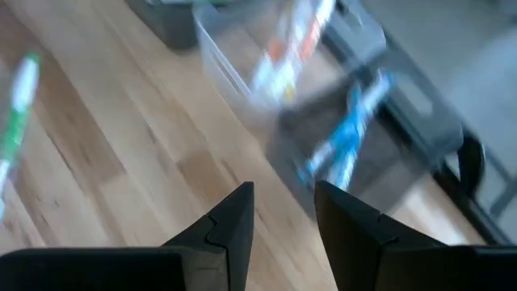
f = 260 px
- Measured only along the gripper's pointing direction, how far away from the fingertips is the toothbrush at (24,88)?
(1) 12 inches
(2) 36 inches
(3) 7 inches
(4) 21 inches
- 3
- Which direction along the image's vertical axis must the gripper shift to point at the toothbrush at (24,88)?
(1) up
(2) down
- 1
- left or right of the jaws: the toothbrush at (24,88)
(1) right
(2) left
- 2
